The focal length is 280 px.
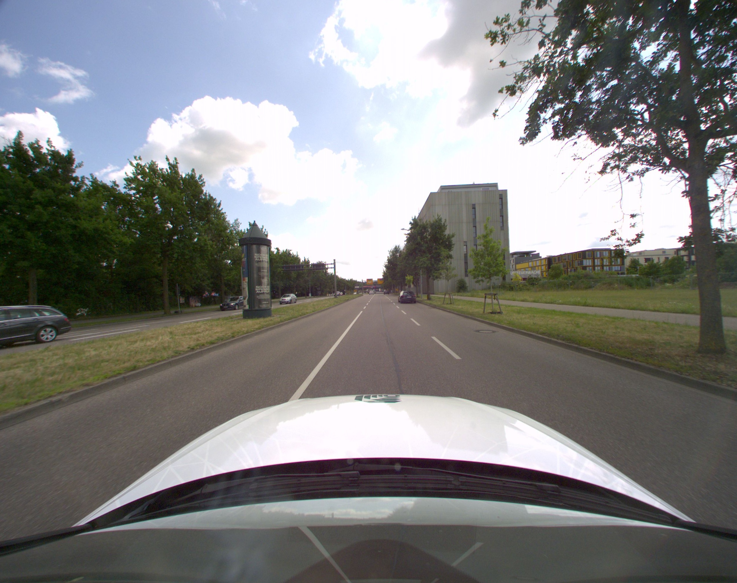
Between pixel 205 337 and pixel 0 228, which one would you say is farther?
pixel 0 228

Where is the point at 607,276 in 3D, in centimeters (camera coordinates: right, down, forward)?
(4288, -240, 5060)

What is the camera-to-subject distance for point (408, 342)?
7.93 m

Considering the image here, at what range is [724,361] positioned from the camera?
475 cm

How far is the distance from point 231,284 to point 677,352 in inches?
2235

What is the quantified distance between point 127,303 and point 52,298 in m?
7.10

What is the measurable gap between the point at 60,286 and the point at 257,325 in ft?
73.6

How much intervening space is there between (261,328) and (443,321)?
7.85 metres

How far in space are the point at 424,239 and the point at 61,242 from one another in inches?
1238

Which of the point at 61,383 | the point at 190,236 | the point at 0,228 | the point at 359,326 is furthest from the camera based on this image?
the point at 190,236

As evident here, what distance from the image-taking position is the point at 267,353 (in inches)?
266

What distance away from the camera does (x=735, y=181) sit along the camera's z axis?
18.6 feet

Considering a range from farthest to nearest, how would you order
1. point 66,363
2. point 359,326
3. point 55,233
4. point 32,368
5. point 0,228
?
point 55,233 → point 0,228 → point 359,326 → point 66,363 → point 32,368

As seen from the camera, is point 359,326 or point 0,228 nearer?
point 359,326

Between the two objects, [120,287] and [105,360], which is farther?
[120,287]

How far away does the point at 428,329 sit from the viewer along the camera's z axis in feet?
34.4

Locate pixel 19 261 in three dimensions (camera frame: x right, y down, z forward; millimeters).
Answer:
(-21522, -1703, 16769)

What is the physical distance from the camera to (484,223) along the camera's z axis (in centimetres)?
1568

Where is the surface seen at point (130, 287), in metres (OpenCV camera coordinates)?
(-28.15, -0.21, 31.86)

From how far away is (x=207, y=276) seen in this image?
141 ft

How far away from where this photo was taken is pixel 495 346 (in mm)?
7224

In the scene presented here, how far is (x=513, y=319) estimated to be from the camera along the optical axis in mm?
12100

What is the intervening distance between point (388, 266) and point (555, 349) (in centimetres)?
6704
